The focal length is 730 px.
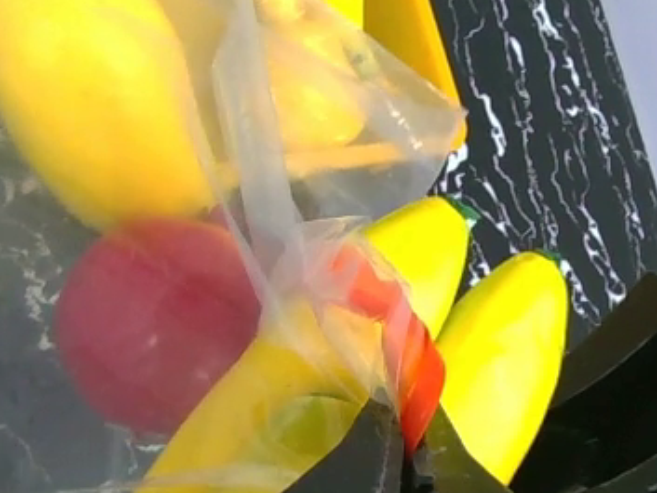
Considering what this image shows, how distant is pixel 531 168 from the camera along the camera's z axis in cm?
60.1

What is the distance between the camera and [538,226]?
0.59 meters

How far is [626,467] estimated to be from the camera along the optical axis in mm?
183

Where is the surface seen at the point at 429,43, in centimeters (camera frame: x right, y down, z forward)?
(6.6, -13.1, 48.0)

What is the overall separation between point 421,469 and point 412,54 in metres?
0.42

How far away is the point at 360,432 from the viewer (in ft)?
0.37

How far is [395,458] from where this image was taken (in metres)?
0.10

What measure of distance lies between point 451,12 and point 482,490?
0.55 m

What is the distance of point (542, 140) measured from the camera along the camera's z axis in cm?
61.6

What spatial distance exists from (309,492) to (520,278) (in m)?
0.09

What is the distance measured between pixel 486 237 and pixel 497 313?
0.41m

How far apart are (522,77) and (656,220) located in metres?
0.20

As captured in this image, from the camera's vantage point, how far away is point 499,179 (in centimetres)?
57.7

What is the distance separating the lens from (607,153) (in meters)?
0.66

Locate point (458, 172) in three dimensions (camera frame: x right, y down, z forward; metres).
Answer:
(0.101, -0.057, 0.556)

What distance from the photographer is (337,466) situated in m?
0.10

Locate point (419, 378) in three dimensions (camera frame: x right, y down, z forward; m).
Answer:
(0.016, 0.023, 0.122)
